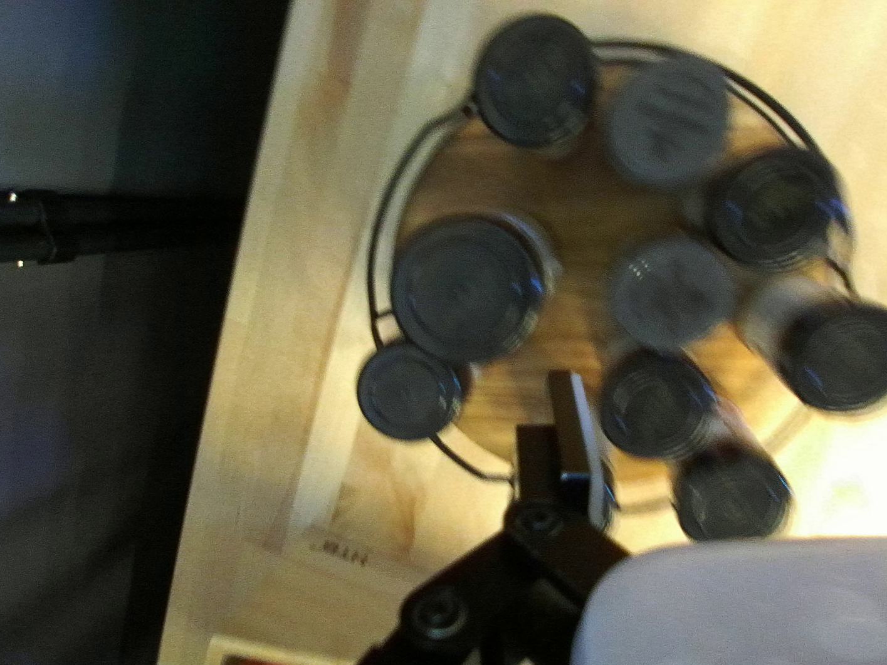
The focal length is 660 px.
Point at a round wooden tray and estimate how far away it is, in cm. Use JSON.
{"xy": [598, 212], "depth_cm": 33.9}
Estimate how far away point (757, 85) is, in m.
0.337
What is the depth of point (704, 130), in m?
0.219
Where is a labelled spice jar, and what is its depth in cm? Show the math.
Pixel: (837, 344)
Edge pixels: (784, 381), (864, 301)
Span in the image = sqrt((864 - 784)^2 + (381 - 301)^2) = 113 px
True span ≈ 3.8 cm
Distance from the camera = focal length * true span / span in the image = 660 * 3.8 / 113 = 22.2 cm
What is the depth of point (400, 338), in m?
0.264
